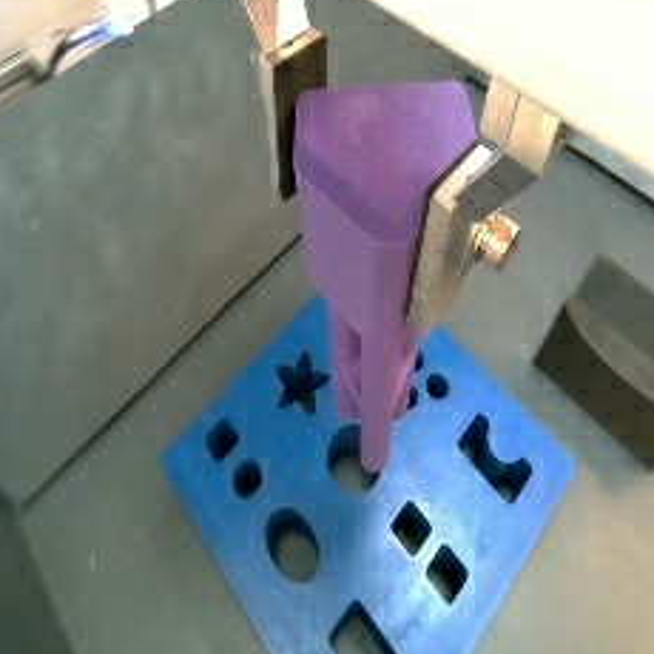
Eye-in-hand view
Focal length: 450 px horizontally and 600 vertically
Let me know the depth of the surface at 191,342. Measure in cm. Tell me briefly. That's 44.7 centimetres.
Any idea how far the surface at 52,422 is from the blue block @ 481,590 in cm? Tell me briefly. The distance is about 35.8 centimetres.
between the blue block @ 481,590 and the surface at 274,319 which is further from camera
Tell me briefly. The surface at 274,319, by depth.
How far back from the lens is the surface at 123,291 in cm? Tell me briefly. I'd estimate 40.0 centimetres.
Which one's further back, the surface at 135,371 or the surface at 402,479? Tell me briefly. My answer is the surface at 135,371.
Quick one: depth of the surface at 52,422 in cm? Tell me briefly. Approximately 38.1 centimetres.
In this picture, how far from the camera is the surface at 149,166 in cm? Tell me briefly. Maybe 40.4 centimetres.
